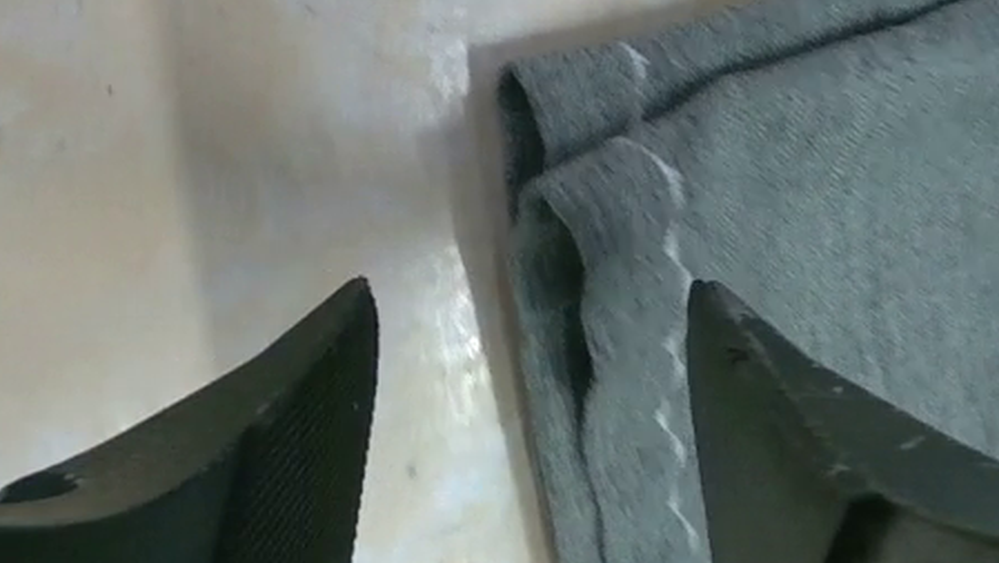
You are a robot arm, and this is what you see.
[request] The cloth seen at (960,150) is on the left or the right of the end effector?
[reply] Right
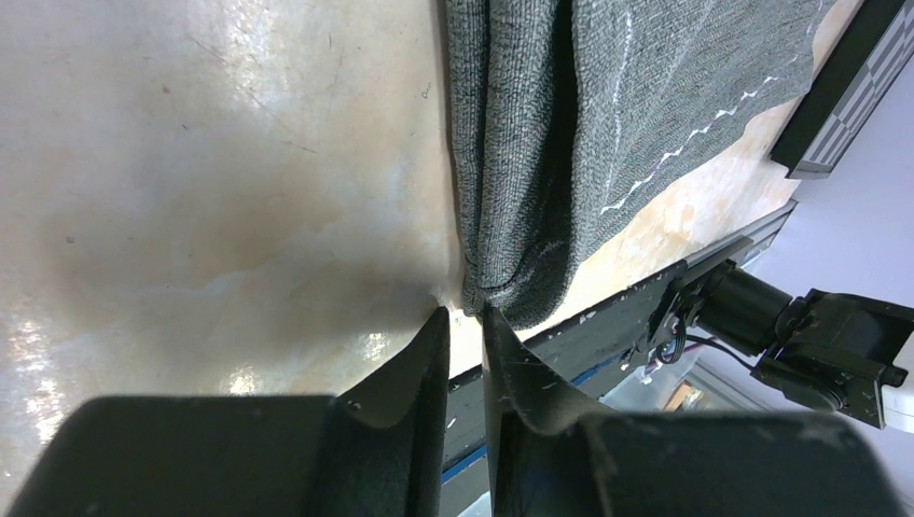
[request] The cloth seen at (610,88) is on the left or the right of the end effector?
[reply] Right
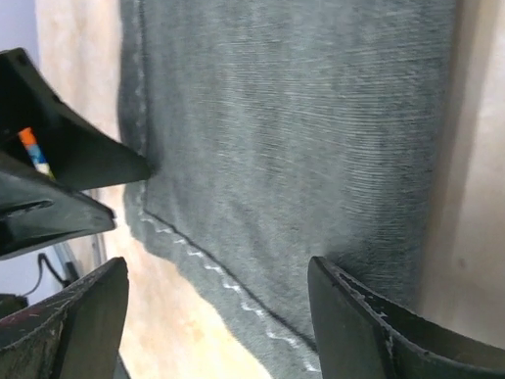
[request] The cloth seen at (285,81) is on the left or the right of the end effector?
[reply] Right
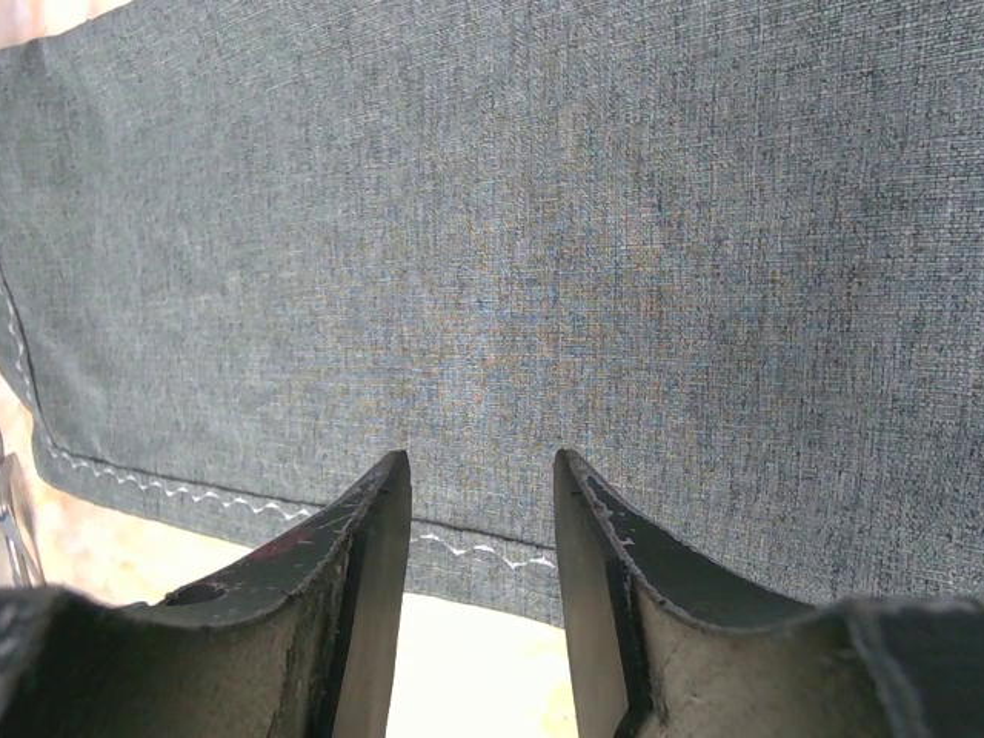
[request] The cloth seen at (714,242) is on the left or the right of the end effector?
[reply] Right
